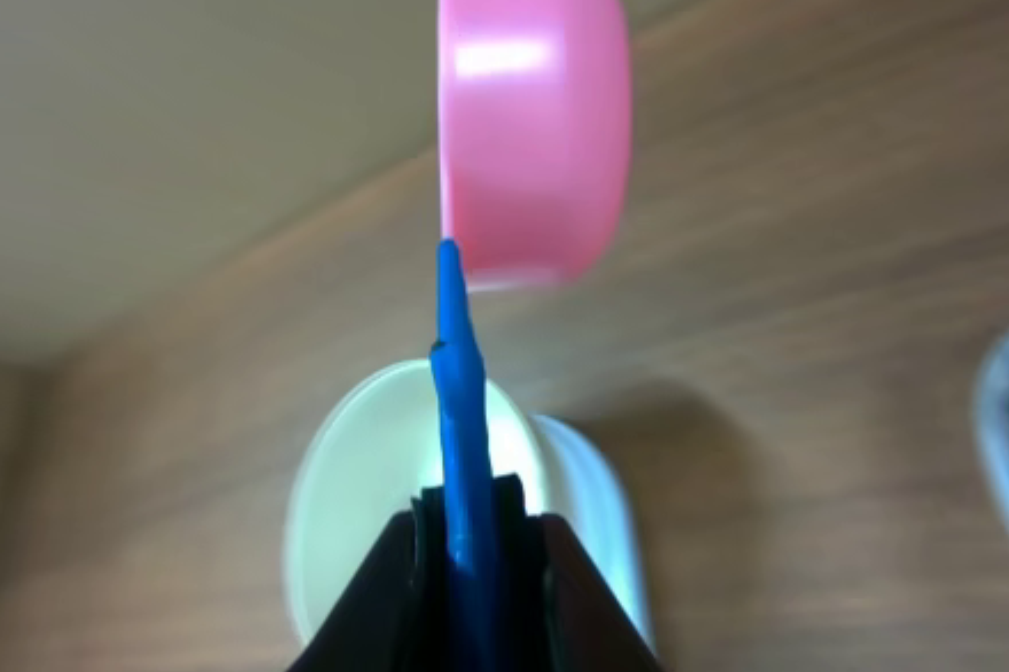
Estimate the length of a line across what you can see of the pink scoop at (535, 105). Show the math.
Real size ≈ 3.6 cm
Edge pixels: (439, 105), (629, 105)
Size in the image = 629 − 439 = 190 px
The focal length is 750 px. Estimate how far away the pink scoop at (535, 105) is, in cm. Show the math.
Distance = focal length × real size ÷ size in the image = 750 × 3.6 ÷ 190 = 14.2 cm
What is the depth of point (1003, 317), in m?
0.329
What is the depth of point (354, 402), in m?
0.415
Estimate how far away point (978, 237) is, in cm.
34.6
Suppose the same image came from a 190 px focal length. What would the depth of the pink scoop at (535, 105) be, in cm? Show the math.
Distance = focal length × real size ÷ size in the image = 190 × 3.6 ÷ 190 = 3.6 cm
